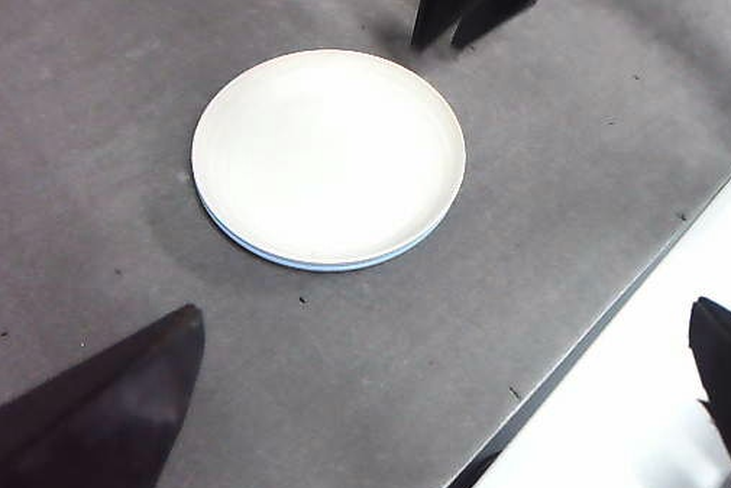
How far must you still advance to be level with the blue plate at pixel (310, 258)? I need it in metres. Approximately 0.305 m.
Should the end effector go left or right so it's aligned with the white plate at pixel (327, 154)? From what I can see, left.
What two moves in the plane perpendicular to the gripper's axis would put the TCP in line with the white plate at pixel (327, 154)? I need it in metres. It's 0.097 m left and 0.105 m down.
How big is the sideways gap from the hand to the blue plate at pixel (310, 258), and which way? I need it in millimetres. Around 99 mm left.
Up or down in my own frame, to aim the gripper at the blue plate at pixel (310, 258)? Go down.
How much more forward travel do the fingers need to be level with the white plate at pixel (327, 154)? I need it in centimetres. Close to 38.1 cm.
